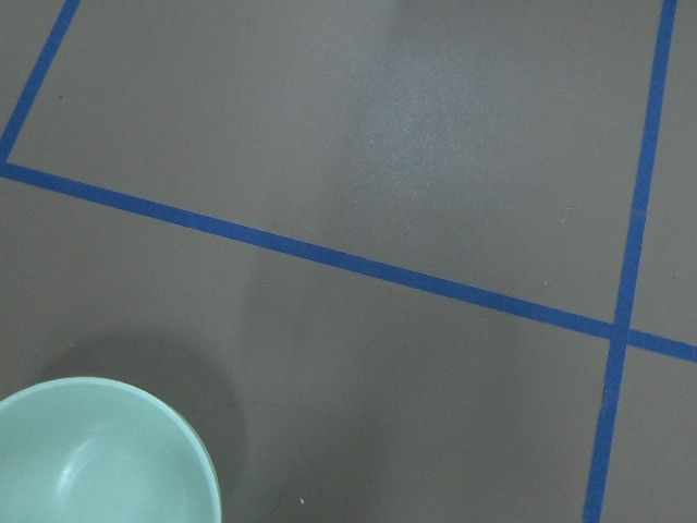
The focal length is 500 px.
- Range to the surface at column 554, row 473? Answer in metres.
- I'd estimate 0.287 m.
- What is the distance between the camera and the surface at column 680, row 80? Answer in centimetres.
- I'd estimate 34.0 cm.
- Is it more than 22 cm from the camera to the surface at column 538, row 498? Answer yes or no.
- Yes
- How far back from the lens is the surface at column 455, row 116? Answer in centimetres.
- That's 33.1 cm.
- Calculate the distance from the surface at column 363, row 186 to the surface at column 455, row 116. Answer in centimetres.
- 7.9 cm or so.
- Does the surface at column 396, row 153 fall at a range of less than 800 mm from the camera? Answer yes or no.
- Yes
